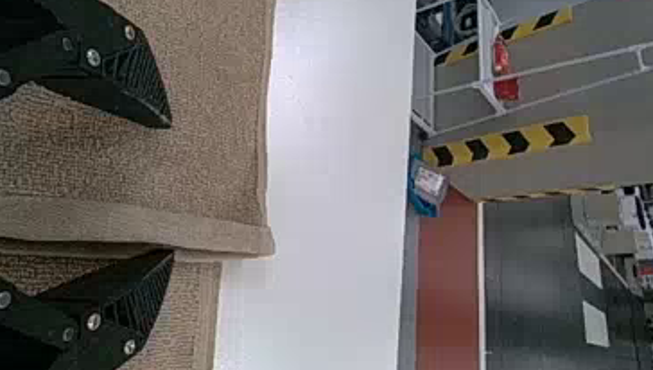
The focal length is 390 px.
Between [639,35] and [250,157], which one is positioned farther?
[639,35]

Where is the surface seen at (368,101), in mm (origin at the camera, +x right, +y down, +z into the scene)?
(41, -82, 385)

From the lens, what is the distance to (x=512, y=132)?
1.953 meters

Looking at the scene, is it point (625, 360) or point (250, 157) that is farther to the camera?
point (625, 360)

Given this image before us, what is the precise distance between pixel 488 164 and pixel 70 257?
2.267 meters

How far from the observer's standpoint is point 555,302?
4.311 metres

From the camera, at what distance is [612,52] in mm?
1503

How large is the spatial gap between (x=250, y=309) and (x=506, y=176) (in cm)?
234.1

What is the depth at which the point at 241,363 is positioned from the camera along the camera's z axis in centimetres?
23.5

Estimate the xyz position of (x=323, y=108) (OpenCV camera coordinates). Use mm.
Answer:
(-3, -65, 333)

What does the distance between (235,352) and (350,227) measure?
143 mm

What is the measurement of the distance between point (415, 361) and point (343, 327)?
191.6 cm

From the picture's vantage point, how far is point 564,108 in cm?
182.5

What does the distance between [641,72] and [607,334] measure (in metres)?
6.716

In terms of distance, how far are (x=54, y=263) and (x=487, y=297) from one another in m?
3.048

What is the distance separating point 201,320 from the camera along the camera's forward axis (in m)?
0.218

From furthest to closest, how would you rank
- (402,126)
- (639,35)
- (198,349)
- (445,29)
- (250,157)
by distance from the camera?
(445,29) → (639,35) → (402,126) → (250,157) → (198,349)

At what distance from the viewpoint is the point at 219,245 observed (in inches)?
8.20

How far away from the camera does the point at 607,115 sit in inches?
67.63

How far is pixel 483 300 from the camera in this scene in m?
2.766

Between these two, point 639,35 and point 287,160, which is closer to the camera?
point 287,160

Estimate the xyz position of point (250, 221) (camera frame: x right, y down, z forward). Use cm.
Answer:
(-4.8, 2.3, 24.2)

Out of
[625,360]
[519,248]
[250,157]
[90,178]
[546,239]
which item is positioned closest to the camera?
[90,178]
